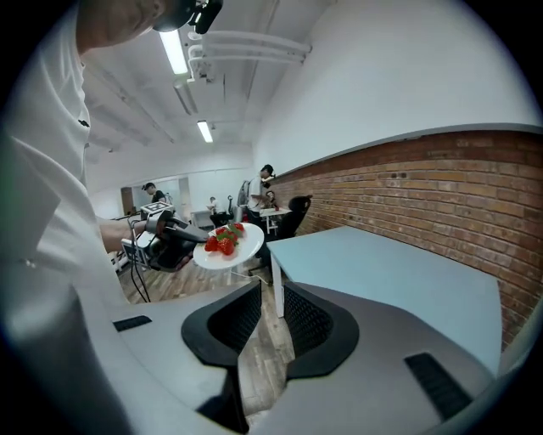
[request] Give the 3D distance separating the spot at pixel <308, 303> and the spot at pixel <179, 134>. Tell me briefly.
[reply] About 4.98m, straight-line.
[request] Compute the depth of the spot at pixel <285, 203> in camera coordinates. Tell me briefly.
[reply] 2.49m, roughly.
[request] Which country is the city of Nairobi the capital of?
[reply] Nairobi is the capital of Kenya.
[request] How much depth separates the plate near <243, 243> from the spot at pixel <233, 124>? Tell me briefly.
[reply] By about 2.69m.
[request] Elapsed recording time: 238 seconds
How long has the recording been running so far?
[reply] The recording has been running for 238 seconds.
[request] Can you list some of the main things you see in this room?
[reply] Table, plate, red items, people, chair, ceiling lights
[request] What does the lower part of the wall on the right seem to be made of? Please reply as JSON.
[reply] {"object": "lower part of right wall", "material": "brick"}
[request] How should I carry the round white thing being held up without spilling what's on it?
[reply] Keep it level and move slowly
[request] The spot at pixel <193, 167> is how far from the plate near <243, 243>? Tell me briefly.
[reply] 4.93m
